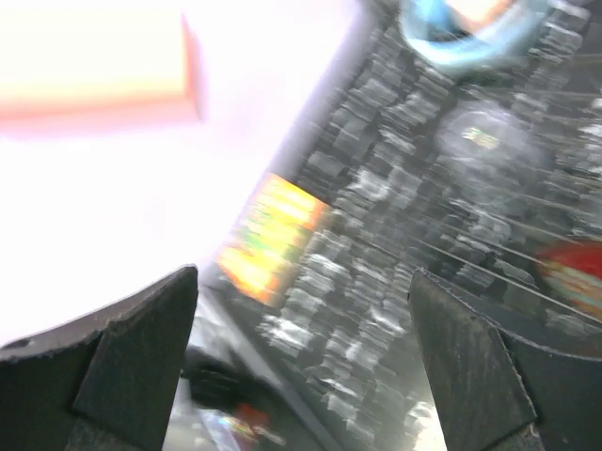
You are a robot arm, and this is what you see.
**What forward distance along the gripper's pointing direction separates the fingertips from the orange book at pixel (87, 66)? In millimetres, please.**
130mm

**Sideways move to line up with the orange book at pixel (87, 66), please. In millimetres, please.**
left 125mm

